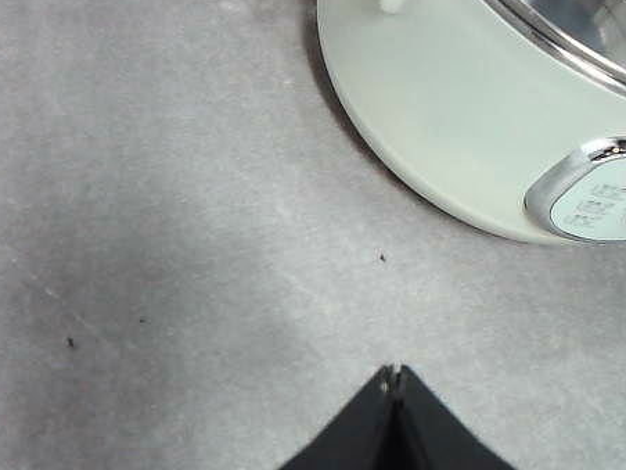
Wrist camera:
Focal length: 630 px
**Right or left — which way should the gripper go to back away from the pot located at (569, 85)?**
left

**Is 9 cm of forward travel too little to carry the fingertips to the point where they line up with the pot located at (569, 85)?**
yes

